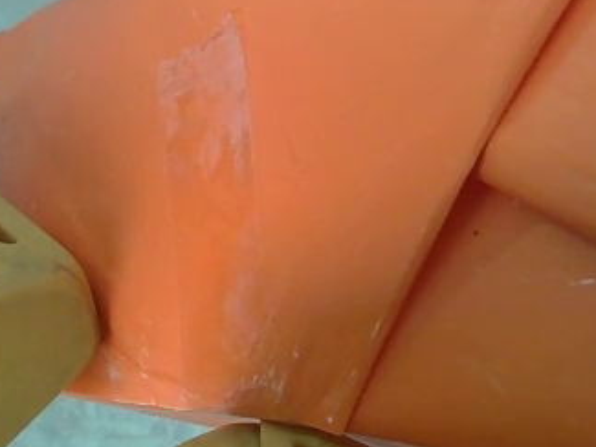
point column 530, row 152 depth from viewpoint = 7 centimeters.
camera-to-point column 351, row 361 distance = 8 centimeters.
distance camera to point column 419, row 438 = 8 centimeters.
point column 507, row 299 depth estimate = 7 centimeters.
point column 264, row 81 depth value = 8 centimeters.
